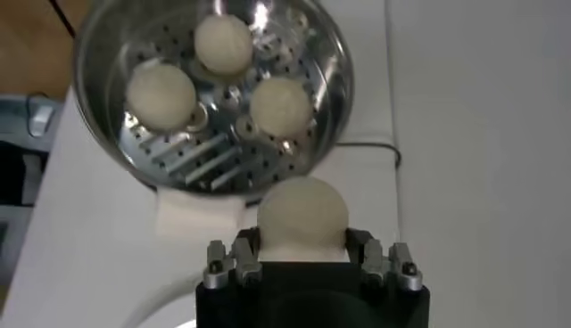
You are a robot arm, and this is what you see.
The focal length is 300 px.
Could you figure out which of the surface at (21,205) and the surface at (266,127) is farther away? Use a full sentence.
Of the surface at (21,205) and the surface at (266,127), the one farther from the camera is the surface at (21,205).

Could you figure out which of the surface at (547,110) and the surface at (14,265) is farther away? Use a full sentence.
Of the surface at (547,110) and the surface at (14,265), the one farther from the camera is the surface at (14,265).

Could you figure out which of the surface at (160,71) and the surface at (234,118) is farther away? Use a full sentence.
Of the surface at (160,71) and the surface at (234,118), the one farther from the camera is the surface at (234,118).

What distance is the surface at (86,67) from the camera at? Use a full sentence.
Measured from the camera, the surface at (86,67) is 29.9 centimeters away.

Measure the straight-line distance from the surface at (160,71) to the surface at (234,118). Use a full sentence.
Going straight from the surface at (160,71) to the surface at (234,118) covers 10.0 centimeters.

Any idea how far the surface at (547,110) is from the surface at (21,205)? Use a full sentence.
The distance separating the surface at (547,110) and the surface at (21,205) is roughly 141.2 centimeters.

